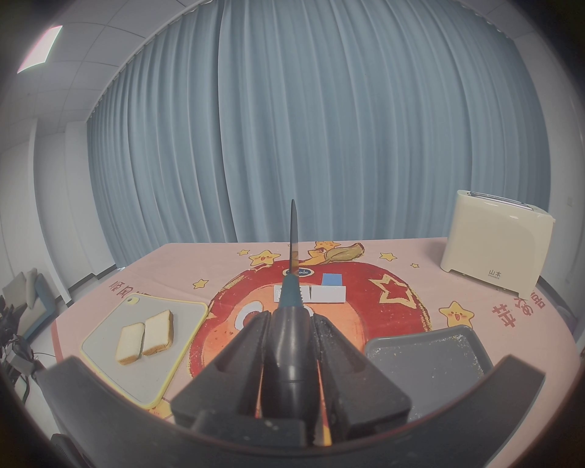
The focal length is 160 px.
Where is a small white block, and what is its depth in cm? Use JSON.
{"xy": [326, 295], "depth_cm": 23.4}
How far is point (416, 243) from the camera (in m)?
0.373
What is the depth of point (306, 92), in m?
0.703
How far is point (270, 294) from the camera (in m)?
0.271
